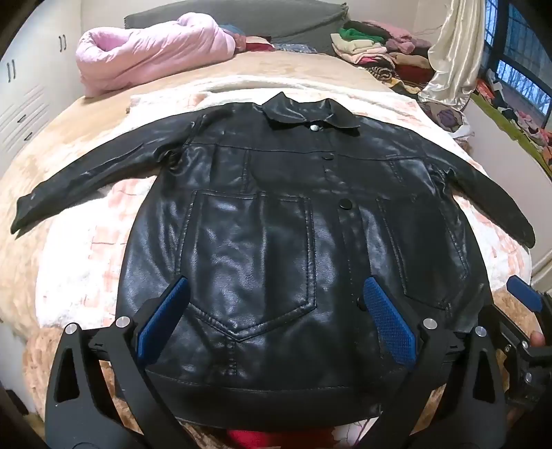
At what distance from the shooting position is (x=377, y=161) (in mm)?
319

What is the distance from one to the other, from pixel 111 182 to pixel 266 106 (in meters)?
0.32

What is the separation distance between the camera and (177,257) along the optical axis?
180mm

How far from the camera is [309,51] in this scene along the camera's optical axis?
4.580 ft

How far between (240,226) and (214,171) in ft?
0.33

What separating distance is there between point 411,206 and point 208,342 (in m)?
0.29

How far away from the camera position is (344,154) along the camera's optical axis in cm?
32.2

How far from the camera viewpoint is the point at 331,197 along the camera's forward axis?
9.45 inches

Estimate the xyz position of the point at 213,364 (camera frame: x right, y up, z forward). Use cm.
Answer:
(-4.9, -11.4, 13.5)

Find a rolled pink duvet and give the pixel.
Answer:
(151,48)

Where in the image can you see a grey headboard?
[262,17]

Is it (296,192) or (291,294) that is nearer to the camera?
(291,294)

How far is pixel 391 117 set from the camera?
1.643 feet

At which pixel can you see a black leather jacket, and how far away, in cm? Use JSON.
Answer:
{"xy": [276, 214], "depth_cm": 21.5}

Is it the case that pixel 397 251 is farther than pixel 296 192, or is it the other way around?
pixel 296 192

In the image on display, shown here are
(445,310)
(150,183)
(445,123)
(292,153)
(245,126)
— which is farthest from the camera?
(445,123)

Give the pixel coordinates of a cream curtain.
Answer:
(452,58)

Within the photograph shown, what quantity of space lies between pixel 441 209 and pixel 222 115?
40.5cm

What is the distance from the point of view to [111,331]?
0.06 m

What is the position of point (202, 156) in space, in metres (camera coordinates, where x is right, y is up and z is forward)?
(-0.103, 0.089, 0.276)

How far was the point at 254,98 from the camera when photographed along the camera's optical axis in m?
0.47
